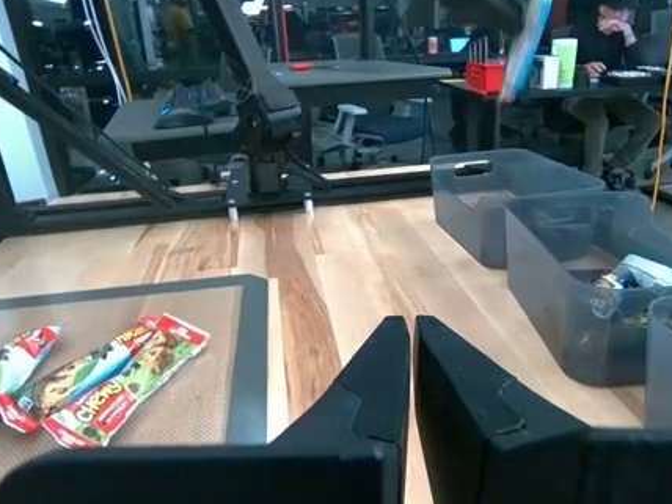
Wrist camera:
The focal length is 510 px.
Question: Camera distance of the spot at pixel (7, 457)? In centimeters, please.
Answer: 33 centimeters.

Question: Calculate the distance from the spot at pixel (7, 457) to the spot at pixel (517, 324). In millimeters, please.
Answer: They're about 383 millimeters apart.

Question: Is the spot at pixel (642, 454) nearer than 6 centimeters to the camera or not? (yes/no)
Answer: yes

